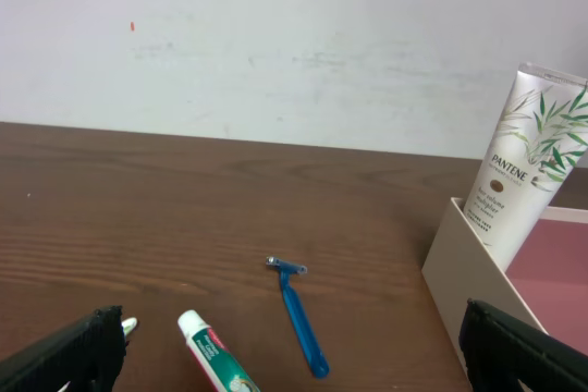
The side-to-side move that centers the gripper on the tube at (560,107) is 182 millimeters to the right.
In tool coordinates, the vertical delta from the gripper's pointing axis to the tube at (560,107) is 23 millimeters up.
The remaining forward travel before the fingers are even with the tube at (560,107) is 164 millimeters.
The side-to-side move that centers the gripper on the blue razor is 3 millimeters to the right.
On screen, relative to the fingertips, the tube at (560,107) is higher.
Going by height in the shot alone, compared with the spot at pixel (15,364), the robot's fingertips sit higher.
